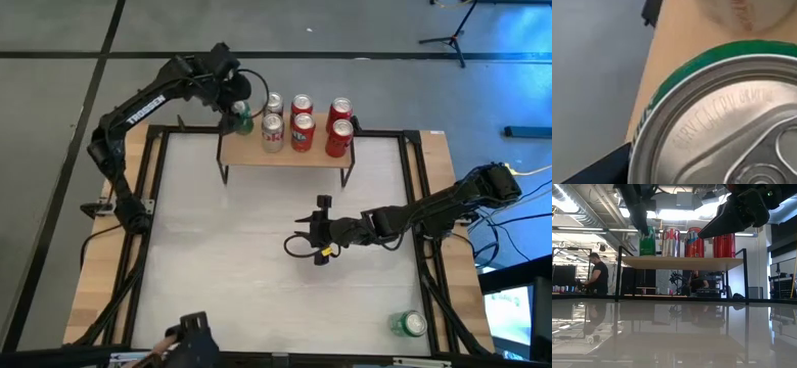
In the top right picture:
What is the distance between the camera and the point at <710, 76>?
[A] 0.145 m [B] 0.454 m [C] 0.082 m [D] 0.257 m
C
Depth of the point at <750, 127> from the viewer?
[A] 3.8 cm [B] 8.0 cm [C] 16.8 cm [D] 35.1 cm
B
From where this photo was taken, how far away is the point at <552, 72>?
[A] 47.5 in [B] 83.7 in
A
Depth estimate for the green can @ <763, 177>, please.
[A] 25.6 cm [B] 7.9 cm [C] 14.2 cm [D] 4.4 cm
B
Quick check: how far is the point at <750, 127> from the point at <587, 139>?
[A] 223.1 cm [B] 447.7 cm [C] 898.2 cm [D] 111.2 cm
D
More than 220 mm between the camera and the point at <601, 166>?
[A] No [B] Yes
A
